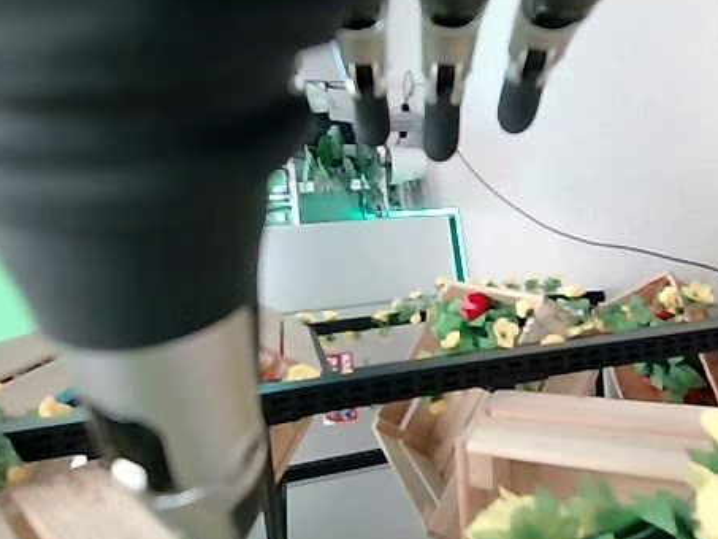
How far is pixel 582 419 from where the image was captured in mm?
437

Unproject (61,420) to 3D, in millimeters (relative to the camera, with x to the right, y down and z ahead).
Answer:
(-264, 134, 455)

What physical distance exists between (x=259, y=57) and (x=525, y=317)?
0.836 metres

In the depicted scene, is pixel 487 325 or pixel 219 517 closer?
pixel 219 517

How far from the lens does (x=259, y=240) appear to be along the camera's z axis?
7.2 cm

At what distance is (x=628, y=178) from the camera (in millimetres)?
1219

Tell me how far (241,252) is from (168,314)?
0.012 m

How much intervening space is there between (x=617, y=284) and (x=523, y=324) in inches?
23.53

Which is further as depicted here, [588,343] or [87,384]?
[588,343]

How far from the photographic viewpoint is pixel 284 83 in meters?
0.060

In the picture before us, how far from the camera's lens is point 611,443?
14.73 inches

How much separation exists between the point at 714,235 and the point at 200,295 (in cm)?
119.7

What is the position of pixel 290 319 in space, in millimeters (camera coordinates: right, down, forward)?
(-139, 102, 1030)

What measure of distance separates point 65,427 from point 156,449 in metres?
0.441

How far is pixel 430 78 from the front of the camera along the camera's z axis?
0.561 ft

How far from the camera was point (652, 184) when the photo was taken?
45.19 inches

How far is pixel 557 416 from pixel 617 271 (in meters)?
0.973

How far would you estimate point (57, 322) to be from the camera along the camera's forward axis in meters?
0.067

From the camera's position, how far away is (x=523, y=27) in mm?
139

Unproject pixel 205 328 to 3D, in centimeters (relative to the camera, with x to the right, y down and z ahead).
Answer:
(-2.2, 0.8, 7.1)

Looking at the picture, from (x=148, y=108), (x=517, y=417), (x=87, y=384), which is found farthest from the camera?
(x=517, y=417)

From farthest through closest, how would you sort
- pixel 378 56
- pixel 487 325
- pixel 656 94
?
pixel 656 94 > pixel 487 325 > pixel 378 56
